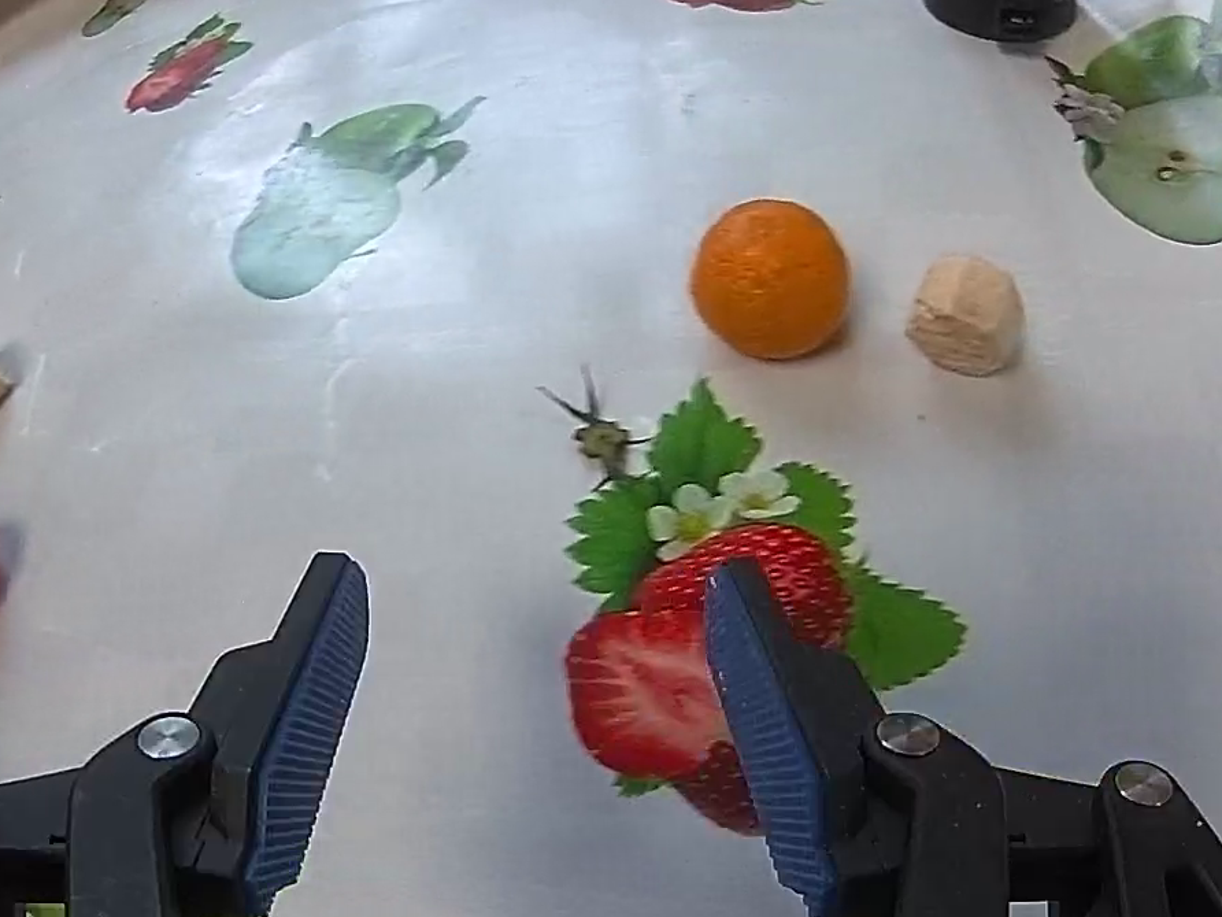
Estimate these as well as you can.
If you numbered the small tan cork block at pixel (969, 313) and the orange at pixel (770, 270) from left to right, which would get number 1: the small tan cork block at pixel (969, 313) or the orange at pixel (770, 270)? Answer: the orange
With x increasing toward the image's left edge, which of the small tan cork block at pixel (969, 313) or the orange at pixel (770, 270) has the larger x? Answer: the orange
